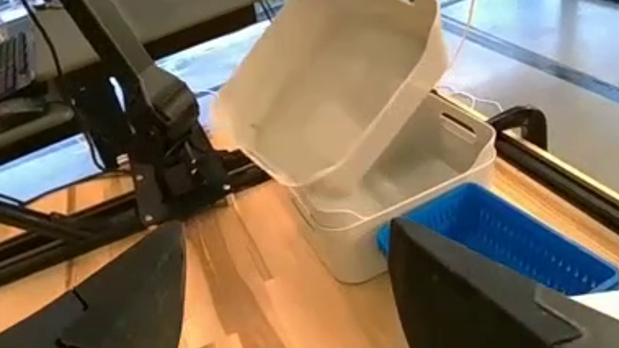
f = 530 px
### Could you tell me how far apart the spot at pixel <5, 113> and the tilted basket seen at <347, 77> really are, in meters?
Around 0.648 m, point to point.

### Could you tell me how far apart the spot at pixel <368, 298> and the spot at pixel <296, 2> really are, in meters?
Around 0.311 m, point to point.

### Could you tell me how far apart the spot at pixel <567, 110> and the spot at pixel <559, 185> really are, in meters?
Around 1.875 m, point to point.

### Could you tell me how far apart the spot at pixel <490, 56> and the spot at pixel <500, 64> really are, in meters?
Around 0.102 m, point to point.

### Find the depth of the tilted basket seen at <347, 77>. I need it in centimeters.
Roughly 55.6 cm from the viewpoint.

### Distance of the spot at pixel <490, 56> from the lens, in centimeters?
I'd estimate 277.8 cm.

